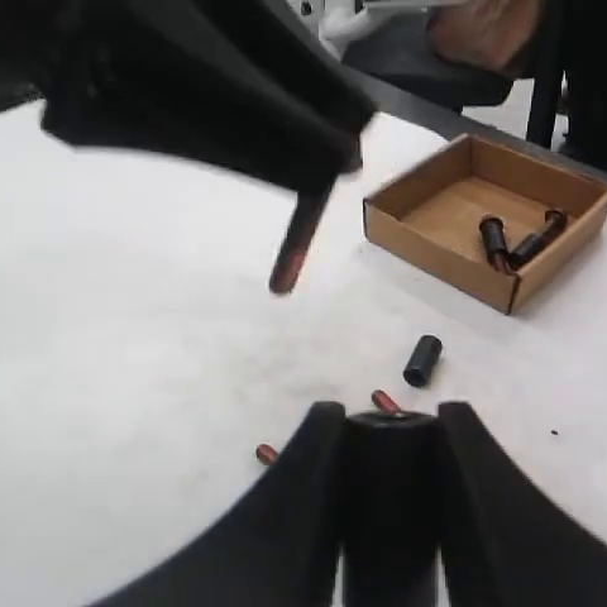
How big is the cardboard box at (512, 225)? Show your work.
Real size ≈ 16.0 cm
Opposite edges: (410, 170), (570, 256)
Size in the image = √((570 - 410)² + (256 - 170)²) = 182 px
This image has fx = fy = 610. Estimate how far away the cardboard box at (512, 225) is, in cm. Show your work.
Distance from the camera = focal length · real size / size in the image = 610 · 16.0 / 182 = 53.6 cm
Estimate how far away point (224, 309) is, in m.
0.471
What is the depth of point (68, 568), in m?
0.322
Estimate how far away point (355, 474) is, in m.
0.104
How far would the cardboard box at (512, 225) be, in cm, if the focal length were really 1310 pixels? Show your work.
Distance from the camera = focal length · real size / size in the image = 1310 · 16.0 / 182 = 115.2 cm
